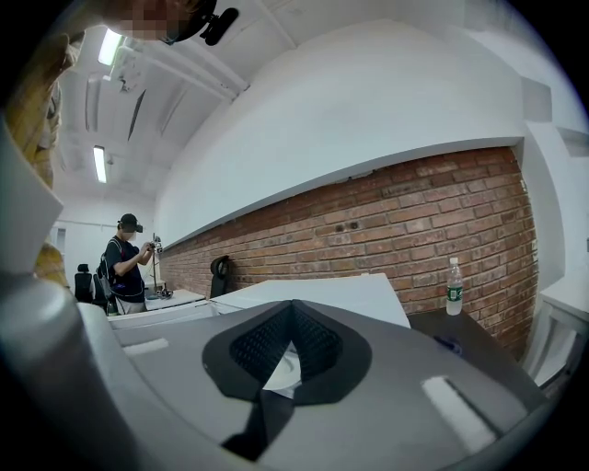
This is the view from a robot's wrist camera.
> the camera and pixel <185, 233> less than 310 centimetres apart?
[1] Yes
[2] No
[1]
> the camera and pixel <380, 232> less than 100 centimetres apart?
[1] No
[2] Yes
[2]
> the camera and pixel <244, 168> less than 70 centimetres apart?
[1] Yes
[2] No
[2]
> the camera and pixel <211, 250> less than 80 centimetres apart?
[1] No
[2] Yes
[1]
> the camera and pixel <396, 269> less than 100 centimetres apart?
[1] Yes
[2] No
[1]
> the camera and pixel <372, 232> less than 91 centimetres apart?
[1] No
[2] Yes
[2]
